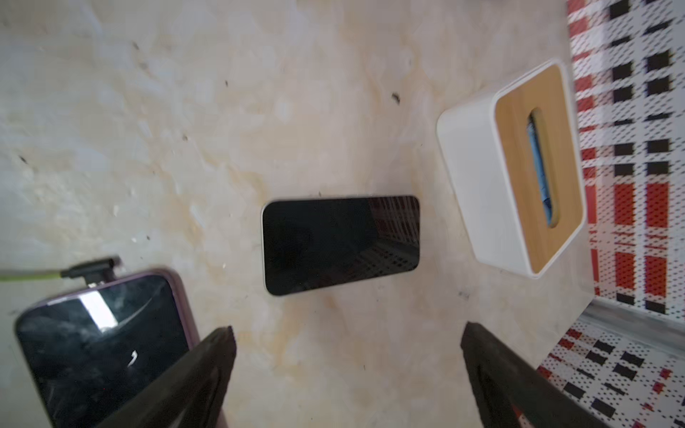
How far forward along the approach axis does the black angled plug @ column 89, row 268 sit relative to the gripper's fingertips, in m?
0.048
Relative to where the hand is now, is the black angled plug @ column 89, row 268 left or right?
left
